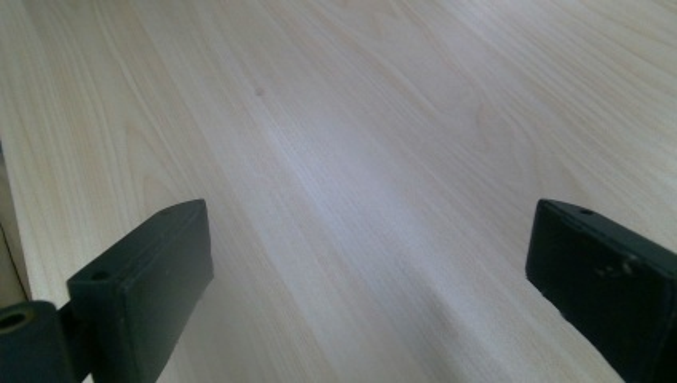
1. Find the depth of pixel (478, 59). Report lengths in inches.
Around 8.5 inches.
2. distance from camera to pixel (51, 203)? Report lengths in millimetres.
The camera is 190 millimetres from pixel (51, 203).
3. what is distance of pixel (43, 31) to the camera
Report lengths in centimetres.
25.5 centimetres or so.
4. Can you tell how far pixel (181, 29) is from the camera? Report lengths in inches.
It's 9.7 inches away.
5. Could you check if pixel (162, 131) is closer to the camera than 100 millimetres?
no
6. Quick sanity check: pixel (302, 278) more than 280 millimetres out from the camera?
no
